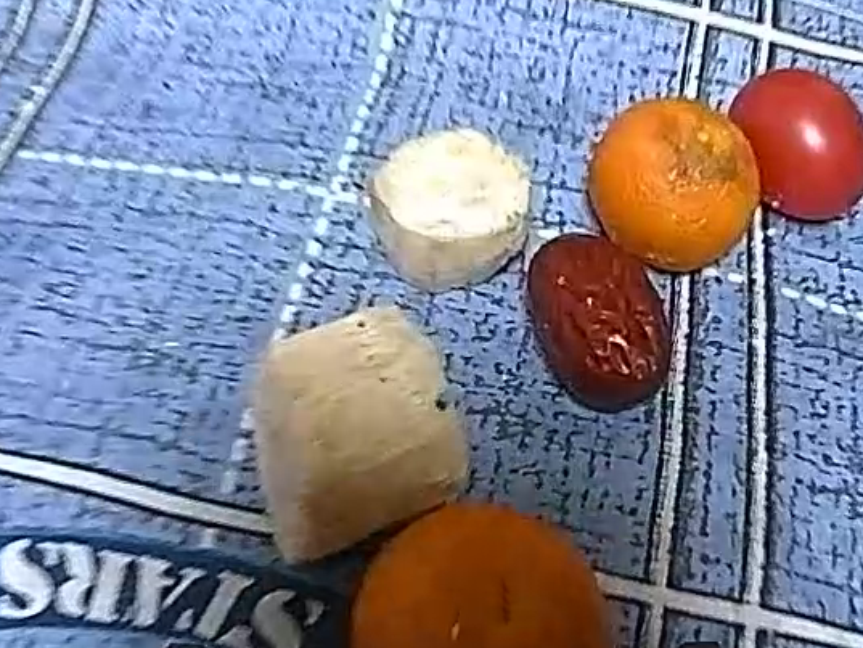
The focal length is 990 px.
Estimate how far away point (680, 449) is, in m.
0.164
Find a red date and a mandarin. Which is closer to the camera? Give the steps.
Red date: at (601, 322), depth ≈ 15.8 cm
Mandarin: at (481, 627), depth ≈ 12.0 cm
Compare the depths: 12.0 < 15.8
Answer: mandarin
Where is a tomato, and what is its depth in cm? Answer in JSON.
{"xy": [805, 145], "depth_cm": 18.2}
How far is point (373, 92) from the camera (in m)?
0.204
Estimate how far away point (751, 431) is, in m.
0.167
